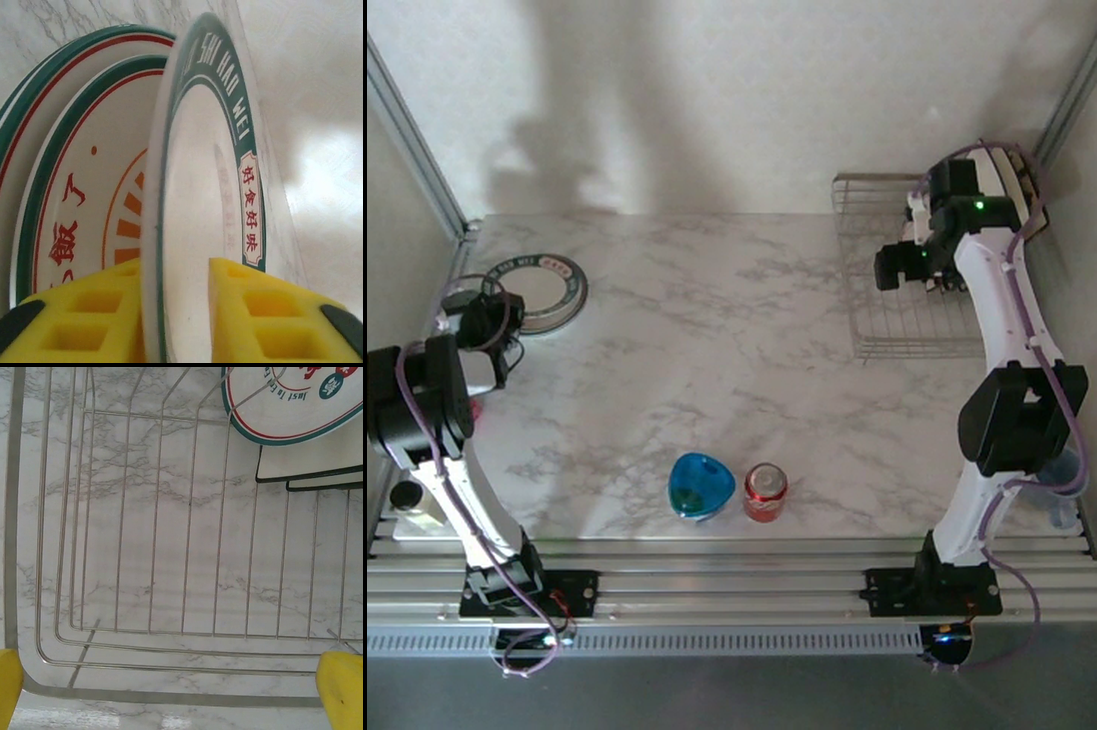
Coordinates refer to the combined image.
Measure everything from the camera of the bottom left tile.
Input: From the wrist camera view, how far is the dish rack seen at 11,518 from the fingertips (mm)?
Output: 140
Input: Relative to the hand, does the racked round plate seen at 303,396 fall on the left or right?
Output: right
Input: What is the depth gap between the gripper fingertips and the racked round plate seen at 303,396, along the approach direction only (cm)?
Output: 17.7
